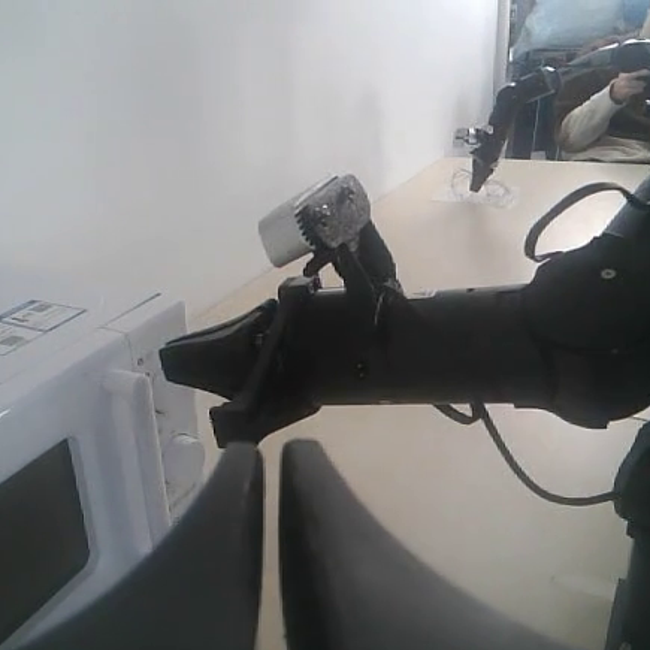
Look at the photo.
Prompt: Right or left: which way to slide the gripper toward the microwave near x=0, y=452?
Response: Left, as far as I can tell.

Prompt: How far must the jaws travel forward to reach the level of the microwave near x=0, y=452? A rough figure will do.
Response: The microwave near x=0, y=452 is 316 millimeters ahead.

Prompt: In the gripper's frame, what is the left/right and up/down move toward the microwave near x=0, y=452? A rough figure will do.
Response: The gripper should go 176 millimeters to the left and 171 millimeters down.

